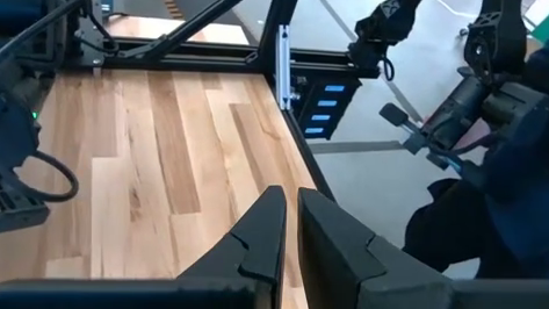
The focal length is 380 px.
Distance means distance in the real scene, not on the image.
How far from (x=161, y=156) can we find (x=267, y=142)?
0.570 feet

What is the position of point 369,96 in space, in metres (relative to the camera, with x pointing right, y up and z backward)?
(0.602, 0.366, -2.399)

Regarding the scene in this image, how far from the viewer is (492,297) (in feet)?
0.12

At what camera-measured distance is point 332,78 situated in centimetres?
81.7

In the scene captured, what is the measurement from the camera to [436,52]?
3.17 m

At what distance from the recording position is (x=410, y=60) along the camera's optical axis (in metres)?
2.92

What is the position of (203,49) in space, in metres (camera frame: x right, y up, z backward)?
(-0.140, 0.206, -0.727)

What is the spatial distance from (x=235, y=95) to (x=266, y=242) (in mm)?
628

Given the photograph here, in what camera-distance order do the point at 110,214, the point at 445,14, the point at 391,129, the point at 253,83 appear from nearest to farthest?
1. the point at 110,214
2. the point at 253,83
3. the point at 391,129
4. the point at 445,14

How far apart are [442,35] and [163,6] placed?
253.7cm

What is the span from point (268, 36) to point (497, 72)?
1.249 feet

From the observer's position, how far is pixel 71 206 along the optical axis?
0.45 meters

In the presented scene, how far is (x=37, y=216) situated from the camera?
1.053ft

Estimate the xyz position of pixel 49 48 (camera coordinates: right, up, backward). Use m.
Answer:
(-0.186, 0.087, -0.299)

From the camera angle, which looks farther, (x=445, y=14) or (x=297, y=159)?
(x=445, y=14)

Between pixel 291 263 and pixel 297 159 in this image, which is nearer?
pixel 291 263

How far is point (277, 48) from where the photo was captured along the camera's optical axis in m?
0.69

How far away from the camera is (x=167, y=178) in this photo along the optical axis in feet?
1.69

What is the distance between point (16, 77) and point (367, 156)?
6.051 ft

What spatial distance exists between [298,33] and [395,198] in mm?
1374

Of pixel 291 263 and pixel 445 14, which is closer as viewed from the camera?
pixel 291 263

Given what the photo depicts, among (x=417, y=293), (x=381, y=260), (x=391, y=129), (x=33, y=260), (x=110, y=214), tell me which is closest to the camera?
(x=417, y=293)

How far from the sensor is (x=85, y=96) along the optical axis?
1.895ft
